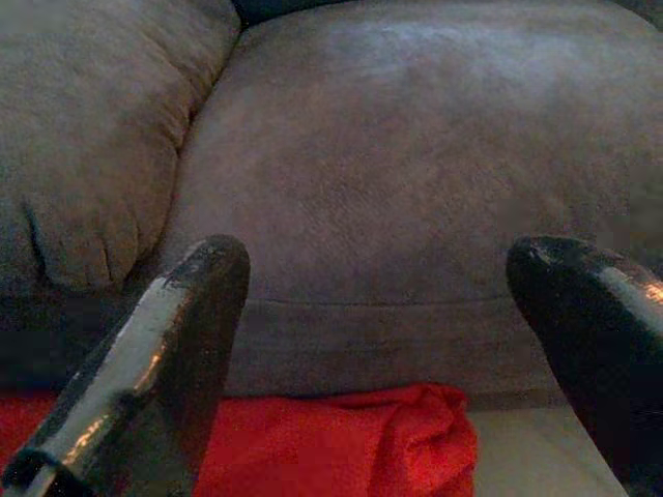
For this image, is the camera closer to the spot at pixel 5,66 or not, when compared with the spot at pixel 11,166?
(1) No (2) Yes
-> 1
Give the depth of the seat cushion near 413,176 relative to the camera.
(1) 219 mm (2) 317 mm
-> 2
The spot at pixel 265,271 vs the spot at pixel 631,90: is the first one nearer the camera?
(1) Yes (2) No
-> 1
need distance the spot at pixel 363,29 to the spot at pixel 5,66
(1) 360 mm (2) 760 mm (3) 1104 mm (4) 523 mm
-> 1
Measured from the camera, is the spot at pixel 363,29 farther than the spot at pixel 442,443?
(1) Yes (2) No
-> 1
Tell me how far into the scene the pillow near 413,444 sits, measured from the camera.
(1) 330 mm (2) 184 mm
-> 1
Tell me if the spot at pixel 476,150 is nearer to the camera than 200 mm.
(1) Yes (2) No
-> 2
